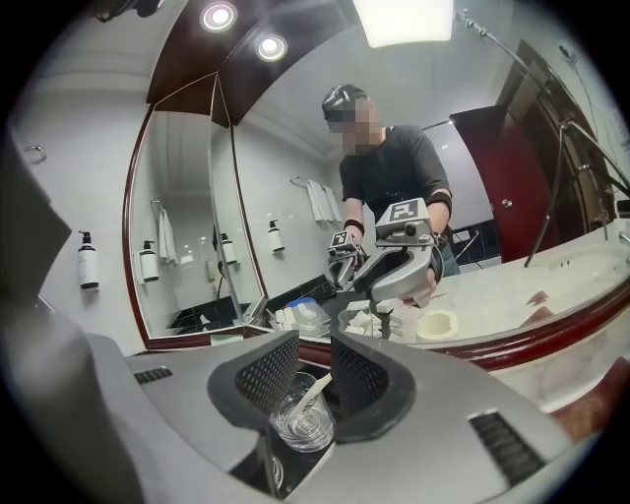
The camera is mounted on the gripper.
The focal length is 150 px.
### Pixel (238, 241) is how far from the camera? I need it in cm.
About 65.0 cm

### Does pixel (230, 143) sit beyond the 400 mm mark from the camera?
Yes

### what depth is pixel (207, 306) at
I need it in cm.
About 127.5 cm

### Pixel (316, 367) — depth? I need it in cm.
About 17.4 cm

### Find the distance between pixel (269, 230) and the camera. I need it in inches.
About 30.5 in

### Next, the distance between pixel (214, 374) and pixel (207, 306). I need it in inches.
About 67.3 in

